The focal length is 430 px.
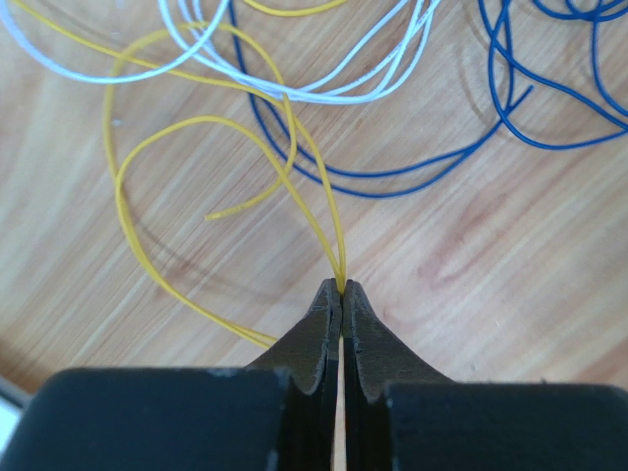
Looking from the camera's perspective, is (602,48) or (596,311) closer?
(602,48)

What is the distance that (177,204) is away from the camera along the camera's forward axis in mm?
185

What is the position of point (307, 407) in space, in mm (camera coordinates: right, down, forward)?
(-1, 17, 43)

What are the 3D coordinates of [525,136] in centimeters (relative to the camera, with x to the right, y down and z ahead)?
(8.2, -3.8, 15.9)

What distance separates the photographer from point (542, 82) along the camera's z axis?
0.15m

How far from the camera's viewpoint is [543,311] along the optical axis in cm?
18.4

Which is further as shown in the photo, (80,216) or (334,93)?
(80,216)

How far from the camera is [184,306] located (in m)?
0.20

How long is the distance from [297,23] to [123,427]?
0.16 meters

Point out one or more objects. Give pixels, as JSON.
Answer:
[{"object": "yellow wire", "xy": [130, 230]}, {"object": "blue wire", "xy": [520, 112]}, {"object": "white wire", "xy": [313, 95]}]

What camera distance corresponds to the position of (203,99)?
6.71 inches

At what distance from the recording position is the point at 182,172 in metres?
0.18

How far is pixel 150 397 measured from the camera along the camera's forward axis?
0.03 m

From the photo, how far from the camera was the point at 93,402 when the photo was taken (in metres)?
0.03

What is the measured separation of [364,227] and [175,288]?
0.09 meters

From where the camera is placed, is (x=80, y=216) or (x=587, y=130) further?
(x=80, y=216)

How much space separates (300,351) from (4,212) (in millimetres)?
174

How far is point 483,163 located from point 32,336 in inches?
8.76
